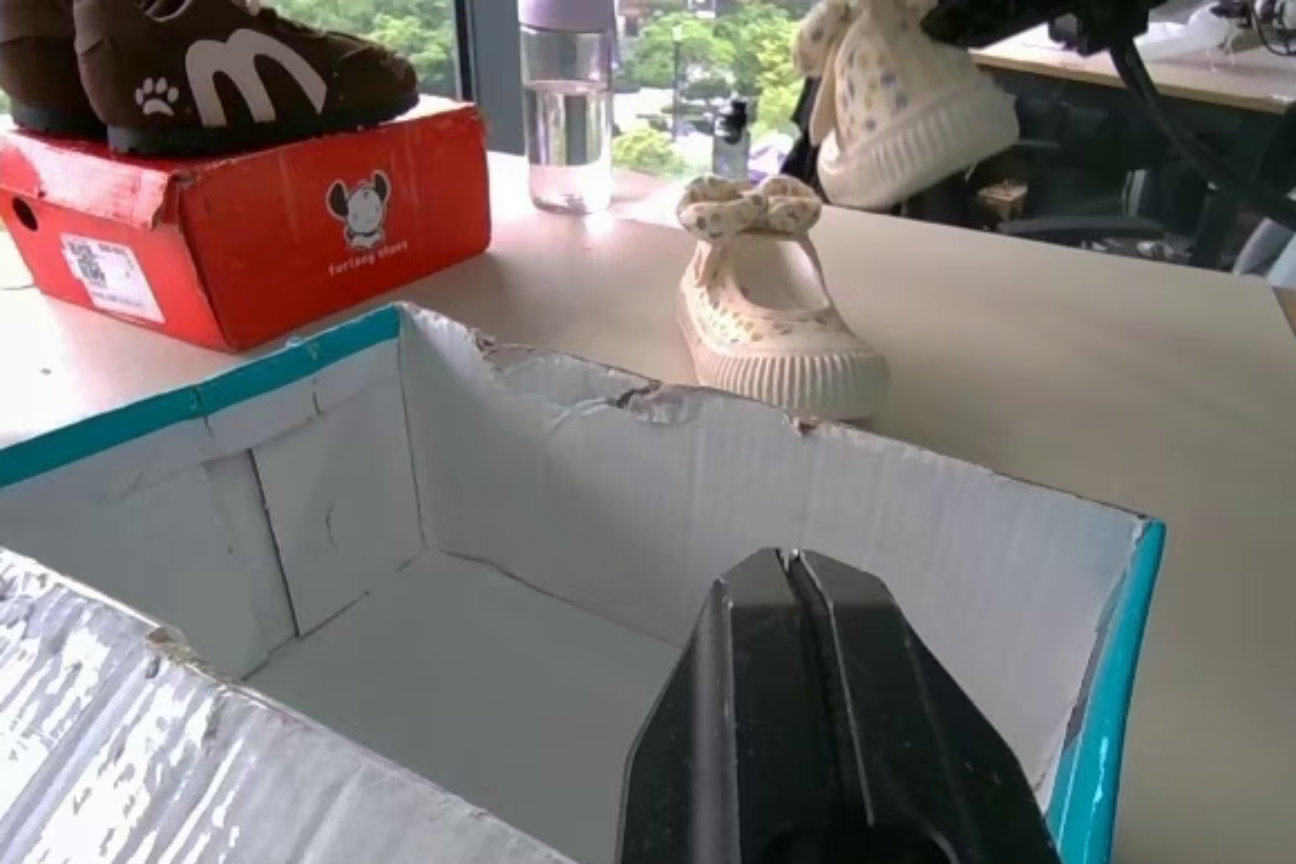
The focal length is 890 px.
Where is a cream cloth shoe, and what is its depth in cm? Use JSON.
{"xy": [906, 112], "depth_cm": 30.7}
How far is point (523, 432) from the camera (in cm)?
25.0
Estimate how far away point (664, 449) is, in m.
0.229
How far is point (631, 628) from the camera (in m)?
0.260
